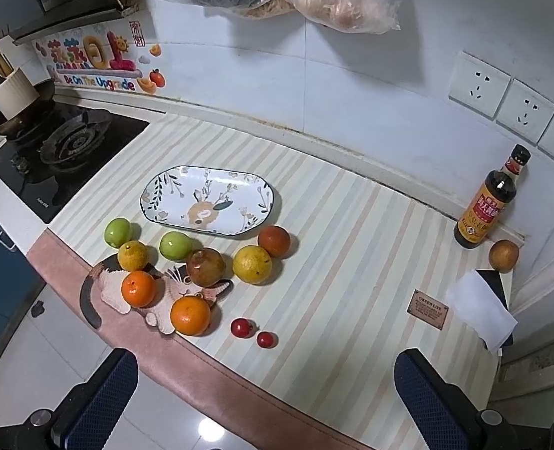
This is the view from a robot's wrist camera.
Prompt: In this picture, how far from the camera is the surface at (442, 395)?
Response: The z-distance from the camera to the surface at (442, 395) is 7.6 cm.

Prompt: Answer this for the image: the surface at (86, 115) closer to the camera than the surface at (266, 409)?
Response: no

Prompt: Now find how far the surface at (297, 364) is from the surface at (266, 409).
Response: The distance of the surface at (266, 409) from the surface at (297, 364) is about 8.4 cm.

